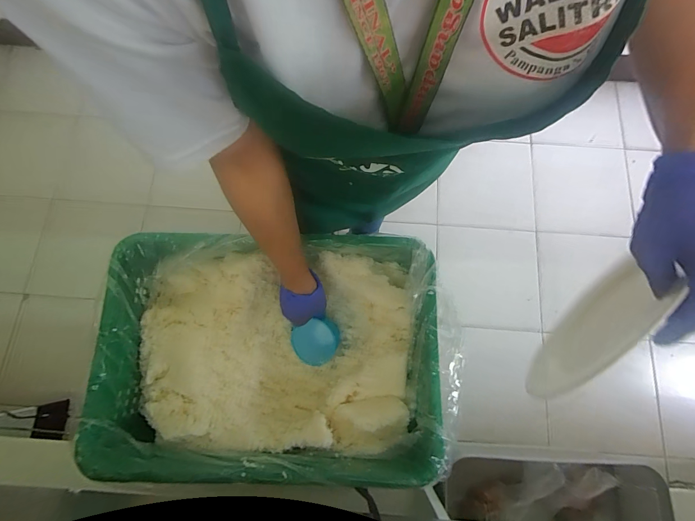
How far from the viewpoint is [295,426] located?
519 millimetres

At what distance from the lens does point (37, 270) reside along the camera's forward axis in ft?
4.285

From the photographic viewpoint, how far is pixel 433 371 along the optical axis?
1.592 ft

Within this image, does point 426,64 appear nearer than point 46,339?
Yes

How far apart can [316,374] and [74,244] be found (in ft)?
4.757

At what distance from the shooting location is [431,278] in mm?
513

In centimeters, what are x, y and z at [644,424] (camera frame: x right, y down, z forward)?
(108.2, 59.7, 119.2)

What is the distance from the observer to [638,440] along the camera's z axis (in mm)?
1190

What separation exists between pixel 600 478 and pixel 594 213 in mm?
902

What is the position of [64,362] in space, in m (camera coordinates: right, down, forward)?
(-1.315, 0.476, 1.519)

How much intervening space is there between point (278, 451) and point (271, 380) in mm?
123

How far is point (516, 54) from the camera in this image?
19.6 cm

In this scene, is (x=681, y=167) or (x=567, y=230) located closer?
(x=681, y=167)

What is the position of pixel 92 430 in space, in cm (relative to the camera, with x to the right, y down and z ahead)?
(-36.1, 24.1, 46.3)

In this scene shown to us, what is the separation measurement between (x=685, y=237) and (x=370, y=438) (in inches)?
17.94

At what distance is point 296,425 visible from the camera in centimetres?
52.0

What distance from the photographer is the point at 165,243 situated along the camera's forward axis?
0.531 meters

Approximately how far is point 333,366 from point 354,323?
91 millimetres

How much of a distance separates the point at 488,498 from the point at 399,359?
446 millimetres

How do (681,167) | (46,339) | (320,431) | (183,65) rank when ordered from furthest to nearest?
(46,339)
(320,431)
(681,167)
(183,65)

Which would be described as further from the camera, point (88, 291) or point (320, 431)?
point (88, 291)

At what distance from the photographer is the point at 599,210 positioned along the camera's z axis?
1177mm

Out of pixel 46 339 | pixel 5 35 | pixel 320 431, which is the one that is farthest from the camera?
pixel 46 339
